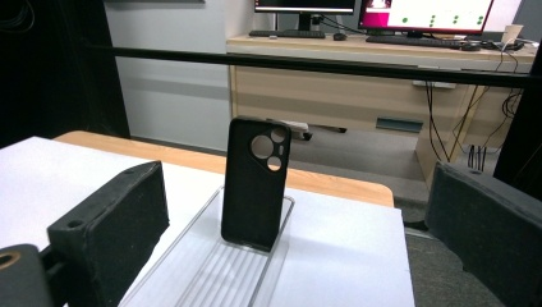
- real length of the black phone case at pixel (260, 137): 165 millimetres
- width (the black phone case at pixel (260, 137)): 76 millimetres
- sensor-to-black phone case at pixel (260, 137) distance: 344 millimetres
